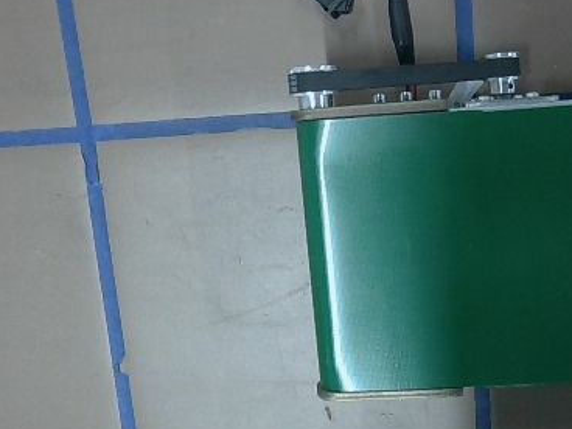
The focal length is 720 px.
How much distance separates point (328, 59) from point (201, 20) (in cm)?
8.0

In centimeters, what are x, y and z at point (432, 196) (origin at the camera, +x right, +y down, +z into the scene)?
(7.6, -0.9, 37.1)

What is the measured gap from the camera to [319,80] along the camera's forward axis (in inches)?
14.68

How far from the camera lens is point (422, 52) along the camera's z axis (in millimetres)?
429

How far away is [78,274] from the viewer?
0.49 meters

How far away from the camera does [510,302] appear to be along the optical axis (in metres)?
0.37

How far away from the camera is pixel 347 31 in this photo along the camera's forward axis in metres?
0.43

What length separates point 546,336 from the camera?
0.37 m

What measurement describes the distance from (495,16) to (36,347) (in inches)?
14.47

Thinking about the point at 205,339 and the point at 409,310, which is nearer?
the point at 409,310

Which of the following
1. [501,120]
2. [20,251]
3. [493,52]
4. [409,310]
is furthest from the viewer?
[20,251]

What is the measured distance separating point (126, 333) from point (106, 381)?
0.127 feet

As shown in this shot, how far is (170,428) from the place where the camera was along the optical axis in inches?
19.69

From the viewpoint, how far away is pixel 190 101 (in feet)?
1.51

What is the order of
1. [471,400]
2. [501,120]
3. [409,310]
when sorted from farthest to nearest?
[471,400], [409,310], [501,120]

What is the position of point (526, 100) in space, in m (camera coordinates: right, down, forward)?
(0.121, -0.058, 0.357)

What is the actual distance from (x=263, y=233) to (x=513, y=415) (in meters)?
0.20

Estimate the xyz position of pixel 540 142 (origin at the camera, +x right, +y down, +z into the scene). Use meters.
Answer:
(0.129, -0.037, 0.356)

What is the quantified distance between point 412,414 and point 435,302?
12.3 centimetres

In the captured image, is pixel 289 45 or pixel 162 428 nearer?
pixel 289 45

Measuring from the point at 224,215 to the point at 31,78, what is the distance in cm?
14.6

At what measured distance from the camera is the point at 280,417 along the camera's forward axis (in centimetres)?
48.4

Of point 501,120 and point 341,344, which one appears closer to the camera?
point 501,120
